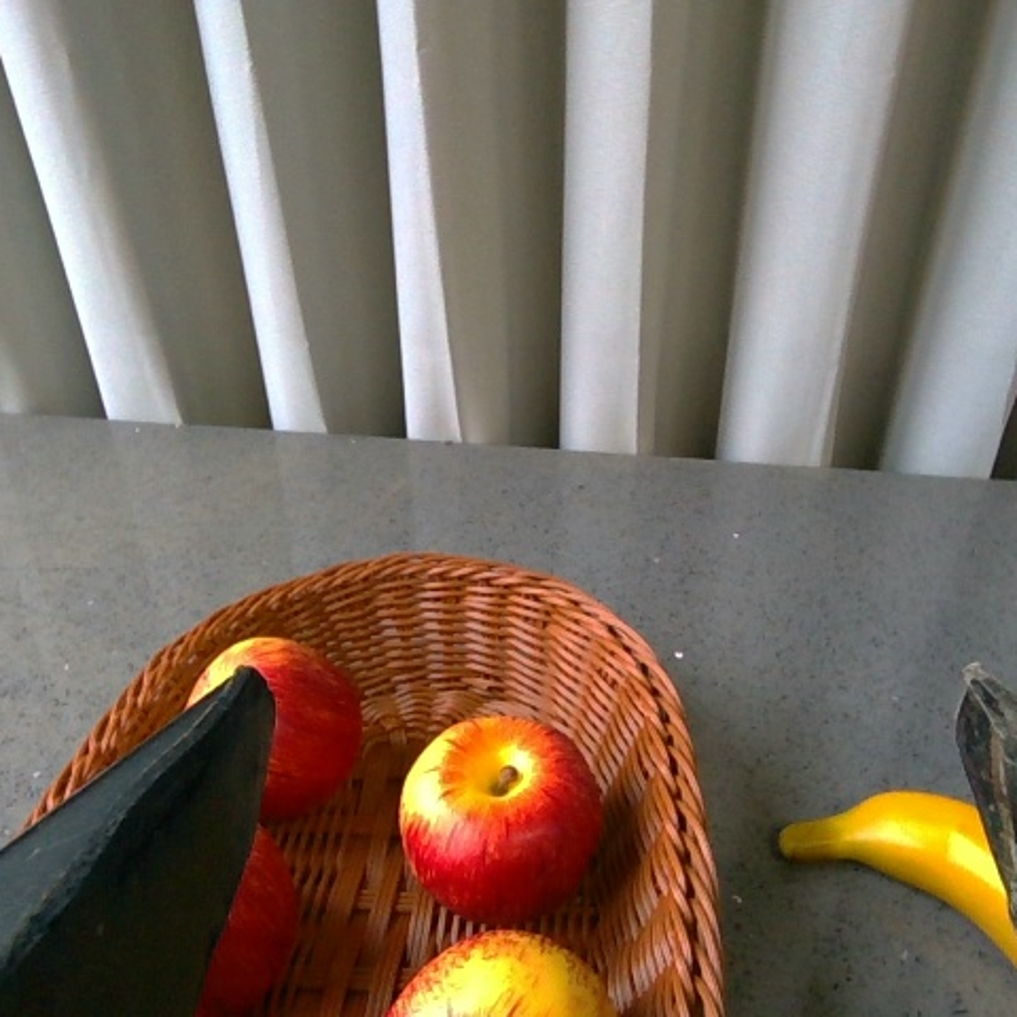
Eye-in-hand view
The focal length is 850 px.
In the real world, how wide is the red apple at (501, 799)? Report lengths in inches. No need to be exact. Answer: about 3 inches
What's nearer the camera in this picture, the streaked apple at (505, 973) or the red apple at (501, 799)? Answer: the streaked apple
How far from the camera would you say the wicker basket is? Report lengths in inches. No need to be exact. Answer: about 17 inches
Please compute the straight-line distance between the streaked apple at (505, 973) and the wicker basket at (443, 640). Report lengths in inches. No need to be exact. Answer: about 9 inches
